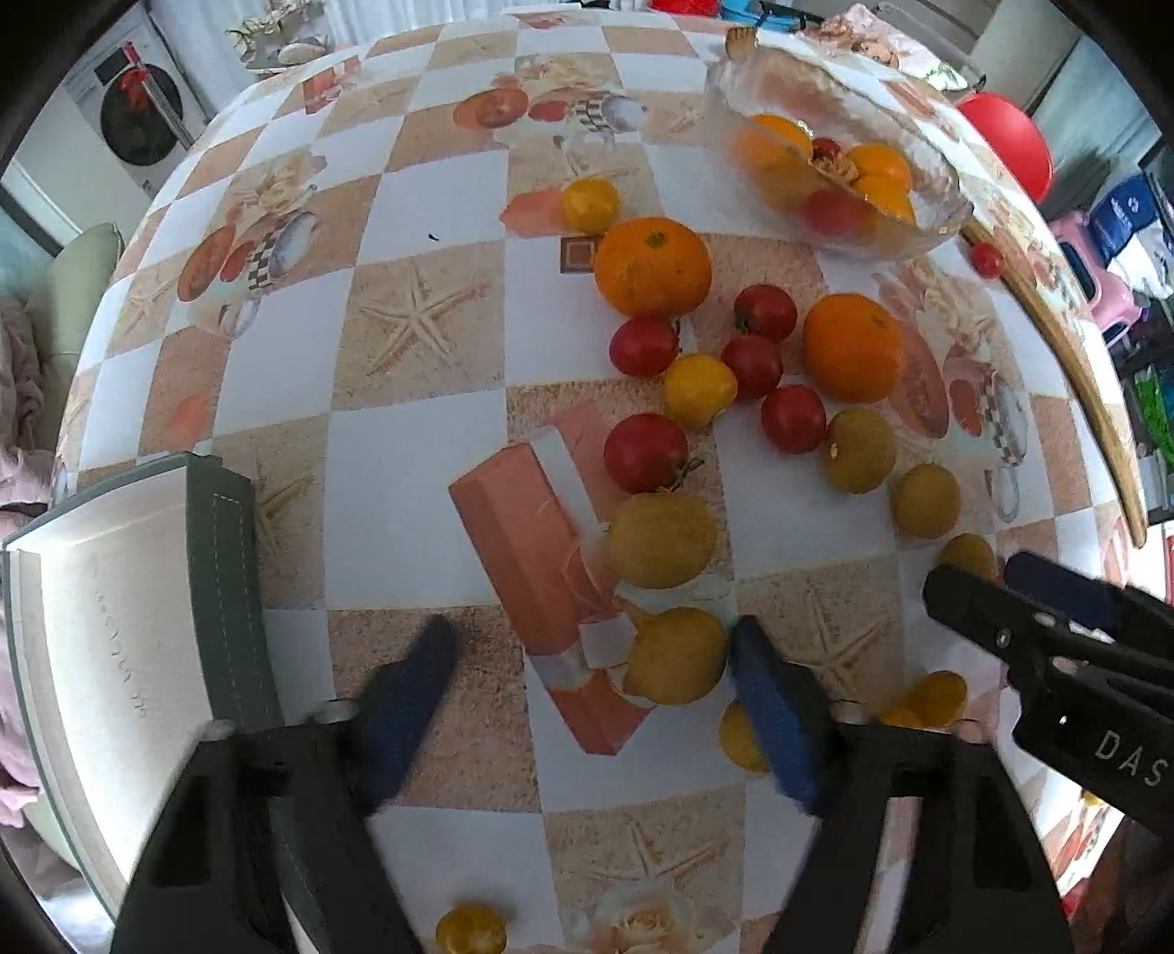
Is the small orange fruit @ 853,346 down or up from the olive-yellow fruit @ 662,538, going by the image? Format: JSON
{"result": "up"}
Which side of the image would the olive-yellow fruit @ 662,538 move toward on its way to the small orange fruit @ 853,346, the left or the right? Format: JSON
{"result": "right"}
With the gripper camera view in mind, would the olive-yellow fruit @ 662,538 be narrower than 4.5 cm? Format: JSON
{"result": true}
